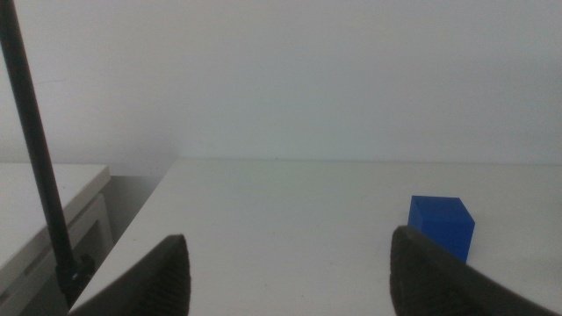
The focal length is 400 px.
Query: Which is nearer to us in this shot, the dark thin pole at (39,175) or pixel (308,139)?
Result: dark thin pole at (39,175)
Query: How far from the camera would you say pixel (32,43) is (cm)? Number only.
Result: 62
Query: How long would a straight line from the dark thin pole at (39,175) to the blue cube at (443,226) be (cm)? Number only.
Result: 44
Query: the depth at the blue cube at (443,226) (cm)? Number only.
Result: 39
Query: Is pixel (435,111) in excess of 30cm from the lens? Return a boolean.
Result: true
